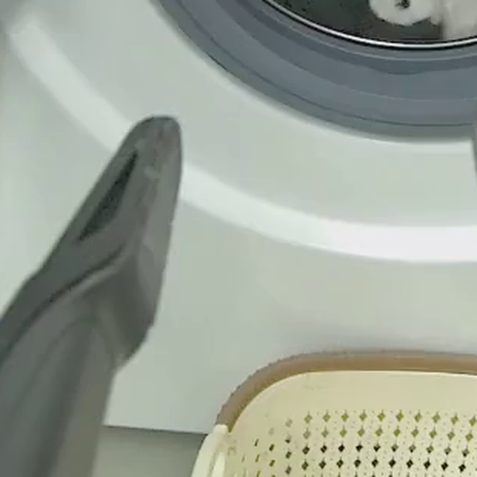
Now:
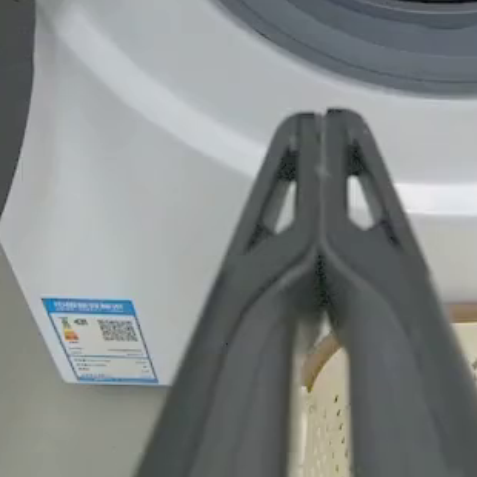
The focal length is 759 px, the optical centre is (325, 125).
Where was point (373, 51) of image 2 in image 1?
[324, 87]
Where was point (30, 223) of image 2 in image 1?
out of view
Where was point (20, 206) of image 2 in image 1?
out of view
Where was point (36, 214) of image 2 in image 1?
out of view
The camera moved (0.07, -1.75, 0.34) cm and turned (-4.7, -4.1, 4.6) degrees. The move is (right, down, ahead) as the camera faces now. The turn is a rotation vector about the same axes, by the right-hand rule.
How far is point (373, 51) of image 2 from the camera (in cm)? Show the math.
Match in image 1: (324, 87)
Lens distortion: small
Without the rotation = (324, 87) rotated by (4.7, 4.1, -4.6) degrees = (373, 22)
Disparity in y = 22 - 51 = -29 px
Pixels from centre = 22 - 125 = -103 px
Depth = (focal length * move down - pixels from centre * move ahead) / disparity = (759 * (-1.75) - (-103) * 0.34) / (-29) = (-1328.25 - (-35.02)) / (-29) = -1293.23 / (-29) = 44.6 cm
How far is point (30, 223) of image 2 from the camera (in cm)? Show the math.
Match in image 1: out of view, so can't triangulate
Estimated depth ~ 51.0 cm
